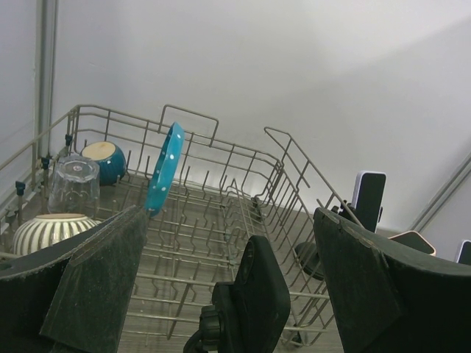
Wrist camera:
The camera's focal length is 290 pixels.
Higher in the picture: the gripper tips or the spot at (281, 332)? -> the gripper tips
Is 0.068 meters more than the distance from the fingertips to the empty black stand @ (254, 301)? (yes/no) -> no
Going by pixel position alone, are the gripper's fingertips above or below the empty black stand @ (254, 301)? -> above
